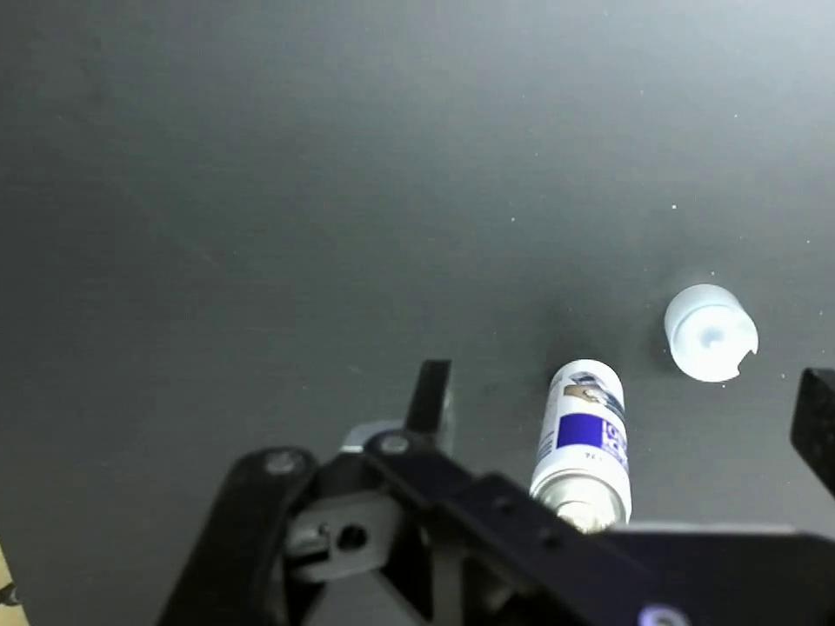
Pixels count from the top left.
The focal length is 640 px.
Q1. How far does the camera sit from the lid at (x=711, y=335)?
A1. approximately 44.9 centimeters

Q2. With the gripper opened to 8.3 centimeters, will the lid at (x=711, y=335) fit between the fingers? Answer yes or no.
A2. yes

